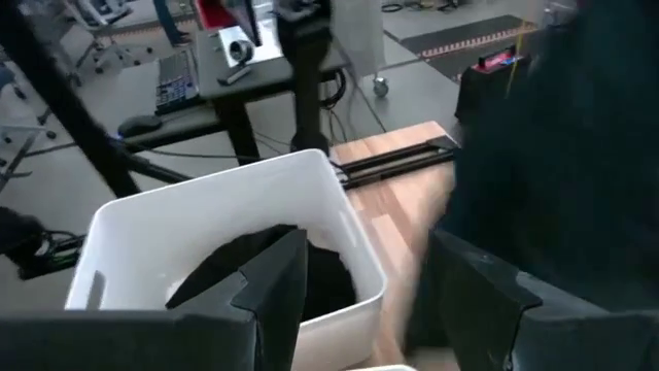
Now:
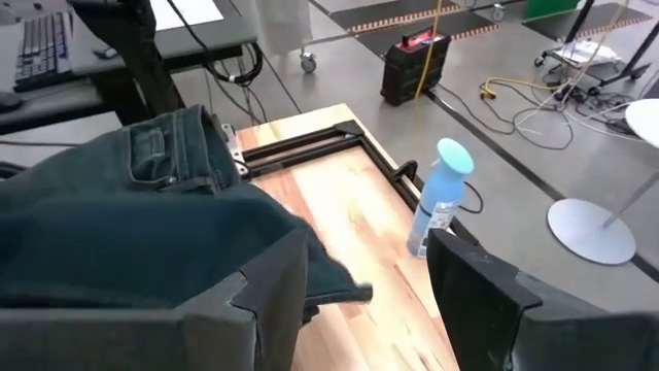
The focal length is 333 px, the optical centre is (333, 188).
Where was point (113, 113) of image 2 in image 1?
[226, 132]
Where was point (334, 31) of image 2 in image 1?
[405, 56]
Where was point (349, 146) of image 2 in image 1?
[442, 160]
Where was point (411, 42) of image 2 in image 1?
[488, 63]
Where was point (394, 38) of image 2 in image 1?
[467, 60]
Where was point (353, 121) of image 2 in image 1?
[445, 136]
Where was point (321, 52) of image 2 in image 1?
[393, 76]
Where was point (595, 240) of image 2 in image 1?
out of view
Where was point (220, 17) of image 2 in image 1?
hidden
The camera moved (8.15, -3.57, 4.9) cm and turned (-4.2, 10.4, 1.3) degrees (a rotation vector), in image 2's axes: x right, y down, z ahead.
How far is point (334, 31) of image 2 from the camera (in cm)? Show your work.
In image 1: (405, 56)
Lens distortion: small
With the camera's turn undone = (405, 56) rotated by (4.2, -10.4, -1.3) degrees = (341, 29)
Parallax in x = 341 - 334 = 7 px, too small to triangulate
Depth by eye ~ 338.2 cm
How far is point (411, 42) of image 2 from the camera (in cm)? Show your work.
In image 1: (488, 63)
Lens distortion: small
With the camera's turn undone = (488, 63) rotated by (4.2, -10.4, -1.3) degrees = (420, 41)
Parallax in x = 420 - 411 = 9 px, too small to triangulate
Depth by eye ~ 231.0 cm
